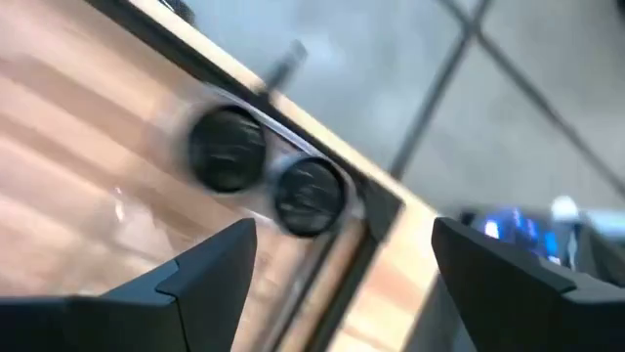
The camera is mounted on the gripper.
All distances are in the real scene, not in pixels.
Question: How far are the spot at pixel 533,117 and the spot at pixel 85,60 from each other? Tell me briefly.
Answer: Somewhere around 2.16 metres.

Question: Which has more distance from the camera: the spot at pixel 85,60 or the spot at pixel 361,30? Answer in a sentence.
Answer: The spot at pixel 361,30 is further away.

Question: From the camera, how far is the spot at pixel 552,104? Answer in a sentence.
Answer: I'd say 1.92 metres.

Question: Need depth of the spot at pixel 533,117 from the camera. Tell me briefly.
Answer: 1.85 metres.

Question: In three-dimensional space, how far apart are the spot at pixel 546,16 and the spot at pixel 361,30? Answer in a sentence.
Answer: It's about 1.35 metres.

